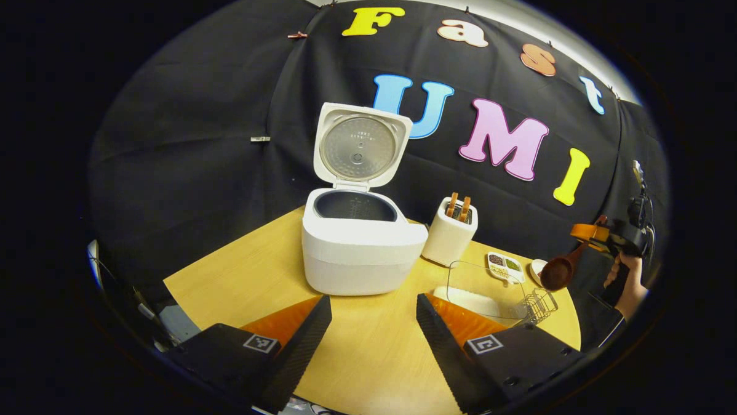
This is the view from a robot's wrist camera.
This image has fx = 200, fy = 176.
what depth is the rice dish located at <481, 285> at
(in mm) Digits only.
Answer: 476
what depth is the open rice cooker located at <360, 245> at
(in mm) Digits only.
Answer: 298
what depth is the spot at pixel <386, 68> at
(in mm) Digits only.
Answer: 634
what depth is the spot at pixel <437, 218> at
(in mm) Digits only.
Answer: 515
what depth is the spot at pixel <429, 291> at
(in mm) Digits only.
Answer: 446
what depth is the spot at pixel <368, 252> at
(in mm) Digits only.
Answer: 307
